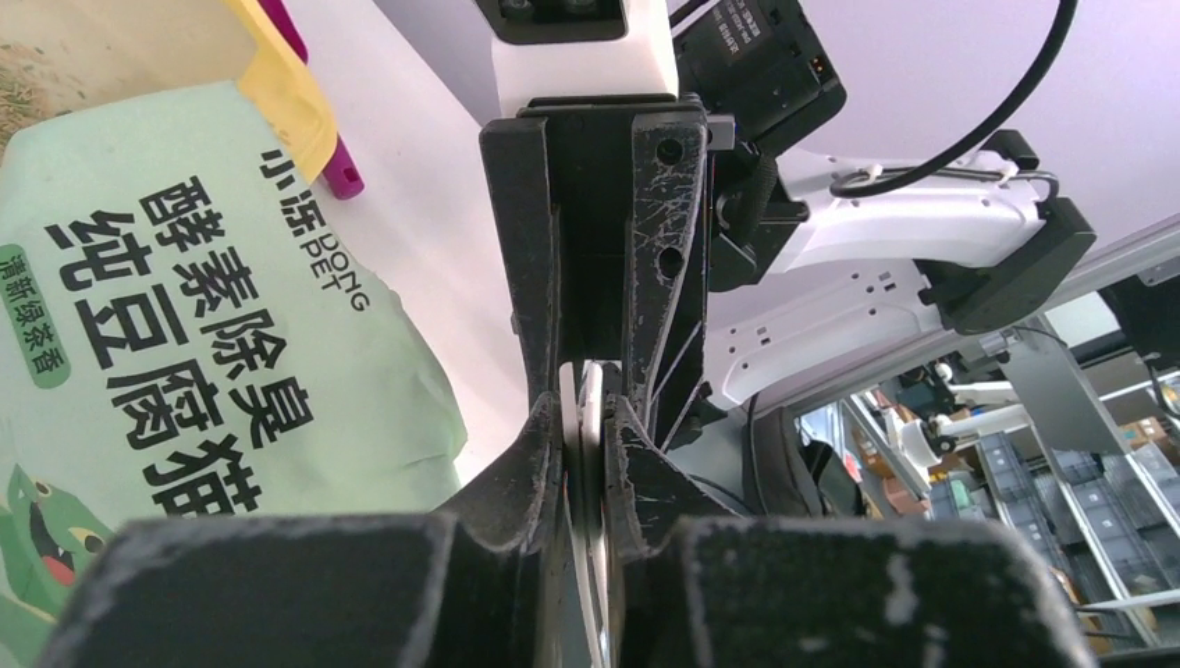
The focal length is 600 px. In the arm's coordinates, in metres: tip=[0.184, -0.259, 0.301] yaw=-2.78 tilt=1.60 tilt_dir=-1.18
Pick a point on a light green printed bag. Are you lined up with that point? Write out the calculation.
Light green printed bag: pixel (223, 379)
Spot straight below the gripper: (192, 642)
Error right in the image ≈ -0.062 m, ignoring height (the point only appears right of the landing spot because of the viewpoint)
Error up in the image ≈ 0.040 m
Image right, in the arm's axes = (cos(yaw), sin(yaw)) = (cos(-2.78), sin(-2.78)) = (-0.935, -0.354)
Image up, in the arm's axes = (-sin(yaw), cos(yaw)) = (0.354, -0.935)
Move = error right · image right + error up · image up = -0.062 · (-0.935, -0.354) + 0.040 · (0.354, -0.935) = (0.072, -0.015) m
New position = tip + move = (0.184, -0.259) + (0.072, -0.015) = (0.256, -0.274) m
Distance to move = √(0.072² + (-0.015)²) = 0.074 m
Lined up (within 0.02 m)? 0.074 ≥ 0.02, so no
